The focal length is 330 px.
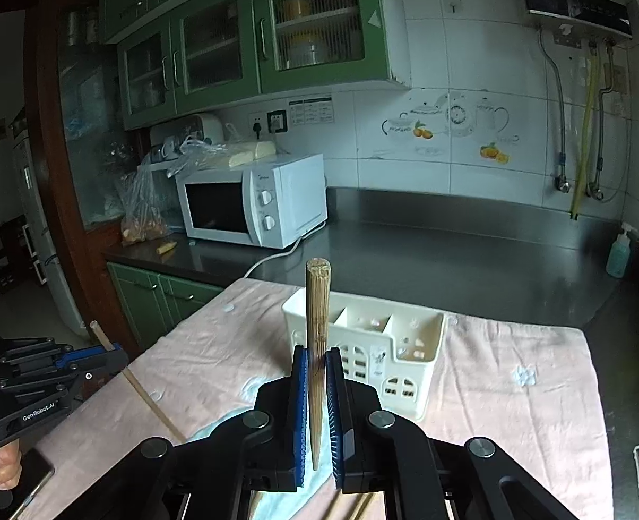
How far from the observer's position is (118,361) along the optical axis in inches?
8.41

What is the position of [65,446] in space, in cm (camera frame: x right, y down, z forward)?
(-38.8, 28.0, 32.2)

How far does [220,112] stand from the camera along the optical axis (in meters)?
1.21

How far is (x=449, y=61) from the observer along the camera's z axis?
0.84m

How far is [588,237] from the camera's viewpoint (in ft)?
2.69

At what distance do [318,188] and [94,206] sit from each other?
3.199ft

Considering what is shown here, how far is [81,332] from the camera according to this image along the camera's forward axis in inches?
67.25

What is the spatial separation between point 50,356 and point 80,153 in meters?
1.26

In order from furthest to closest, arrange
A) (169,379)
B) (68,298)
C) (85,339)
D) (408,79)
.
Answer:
(85,339)
(68,298)
(408,79)
(169,379)

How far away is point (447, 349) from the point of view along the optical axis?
503 mm

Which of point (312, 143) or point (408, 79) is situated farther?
point (312, 143)

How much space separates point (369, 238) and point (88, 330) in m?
1.42

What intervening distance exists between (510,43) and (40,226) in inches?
94.44

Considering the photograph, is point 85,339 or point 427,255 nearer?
point 427,255

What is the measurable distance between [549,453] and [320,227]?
3.200 feet

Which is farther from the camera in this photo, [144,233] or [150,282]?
[144,233]

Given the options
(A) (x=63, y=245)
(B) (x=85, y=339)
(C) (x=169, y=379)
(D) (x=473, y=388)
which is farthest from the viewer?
(B) (x=85, y=339)

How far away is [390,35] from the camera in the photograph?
667 mm

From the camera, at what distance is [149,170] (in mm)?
1170

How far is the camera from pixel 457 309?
62.5 cm

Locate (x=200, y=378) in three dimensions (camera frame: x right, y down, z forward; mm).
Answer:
(-193, 191, 480)

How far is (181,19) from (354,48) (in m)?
0.62

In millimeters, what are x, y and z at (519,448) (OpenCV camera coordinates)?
(257, 234, 307)
